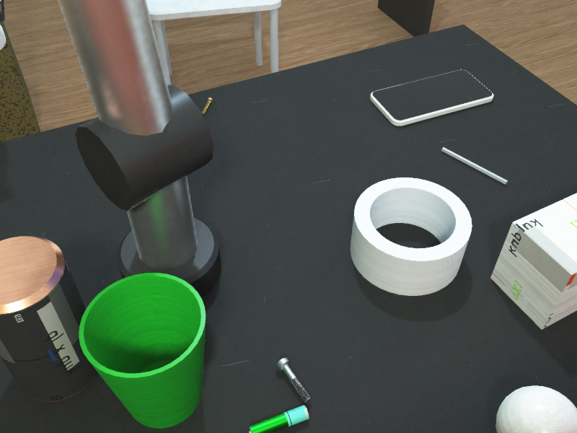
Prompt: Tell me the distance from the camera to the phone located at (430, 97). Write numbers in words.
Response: seven hundred twenty-one millimetres

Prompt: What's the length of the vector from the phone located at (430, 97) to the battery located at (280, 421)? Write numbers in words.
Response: four hundred fifty-two millimetres

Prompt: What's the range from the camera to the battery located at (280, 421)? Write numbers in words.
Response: four hundred thirty millimetres

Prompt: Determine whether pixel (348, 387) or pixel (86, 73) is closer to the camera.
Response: pixel (86, 73)

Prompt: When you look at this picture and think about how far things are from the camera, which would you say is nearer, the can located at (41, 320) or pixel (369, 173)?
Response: the can located at (41, 320)

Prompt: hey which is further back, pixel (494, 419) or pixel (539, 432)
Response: pixel (494, 419)

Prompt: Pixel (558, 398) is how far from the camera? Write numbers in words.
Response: three hundred ninety-five millimetres

